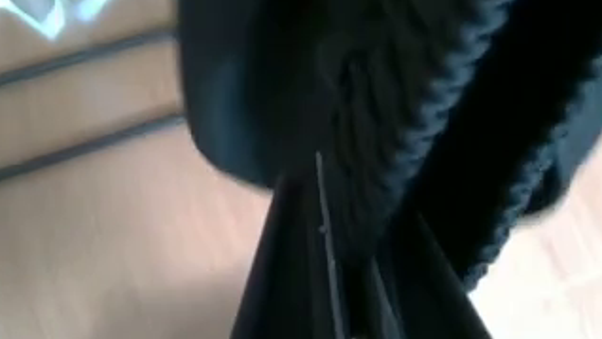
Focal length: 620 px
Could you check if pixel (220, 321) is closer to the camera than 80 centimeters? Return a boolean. false
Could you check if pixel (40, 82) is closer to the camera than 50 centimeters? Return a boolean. false
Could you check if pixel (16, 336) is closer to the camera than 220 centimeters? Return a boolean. true
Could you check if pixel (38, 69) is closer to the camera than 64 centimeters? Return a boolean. false
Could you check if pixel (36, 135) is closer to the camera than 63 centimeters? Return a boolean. false
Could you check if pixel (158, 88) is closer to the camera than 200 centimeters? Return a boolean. true
